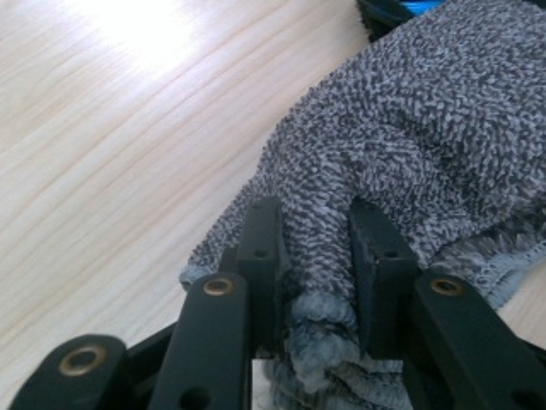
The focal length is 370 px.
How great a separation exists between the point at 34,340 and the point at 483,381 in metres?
0.15

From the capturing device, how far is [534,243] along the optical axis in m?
0.10

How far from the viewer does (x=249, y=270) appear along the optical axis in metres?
0.07

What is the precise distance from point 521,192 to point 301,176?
0.162ft

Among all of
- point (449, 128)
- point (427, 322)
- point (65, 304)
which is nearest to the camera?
point (427, 322)

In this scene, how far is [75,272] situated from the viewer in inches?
5.65

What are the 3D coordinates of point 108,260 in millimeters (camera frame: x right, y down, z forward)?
(-64, 22, 145)

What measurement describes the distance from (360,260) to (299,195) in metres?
0.02

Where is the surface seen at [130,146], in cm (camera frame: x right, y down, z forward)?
(-6.3, -2.6, 16.5)

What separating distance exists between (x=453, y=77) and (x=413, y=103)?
0.01m

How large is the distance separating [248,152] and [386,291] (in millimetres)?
101

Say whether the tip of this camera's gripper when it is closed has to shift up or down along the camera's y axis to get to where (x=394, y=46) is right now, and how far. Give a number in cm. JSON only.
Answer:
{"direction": "up", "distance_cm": 5.0}

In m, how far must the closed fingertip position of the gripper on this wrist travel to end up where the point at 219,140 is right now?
0.07

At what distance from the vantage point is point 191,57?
0.18 m

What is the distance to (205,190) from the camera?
154 millimetres

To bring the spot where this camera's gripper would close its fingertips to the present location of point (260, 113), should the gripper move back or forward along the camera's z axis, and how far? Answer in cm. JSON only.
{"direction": "forward", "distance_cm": 5.4}

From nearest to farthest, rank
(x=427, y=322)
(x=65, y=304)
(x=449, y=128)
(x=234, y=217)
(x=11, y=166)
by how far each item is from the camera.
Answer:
(x=427, y=322) < (x=449, y=128) < (x=234, y=217) < (x=65, y=304) < (x=11, y=166)

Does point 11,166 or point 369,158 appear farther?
point 11,166

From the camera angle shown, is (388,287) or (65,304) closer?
(388,287)

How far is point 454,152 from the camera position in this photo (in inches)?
3.32

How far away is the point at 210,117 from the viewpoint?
0.17 metres

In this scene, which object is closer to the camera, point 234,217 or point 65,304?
point 234,217

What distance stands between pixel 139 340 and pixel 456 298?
109 mm

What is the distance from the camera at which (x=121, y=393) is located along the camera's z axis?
5.6 cm

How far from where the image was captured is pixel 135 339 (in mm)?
132

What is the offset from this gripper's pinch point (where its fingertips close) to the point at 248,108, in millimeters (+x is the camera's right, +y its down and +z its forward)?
(-21, -51, 55)

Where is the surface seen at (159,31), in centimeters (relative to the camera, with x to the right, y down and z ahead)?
(-5.9, -9.0, 19.2)
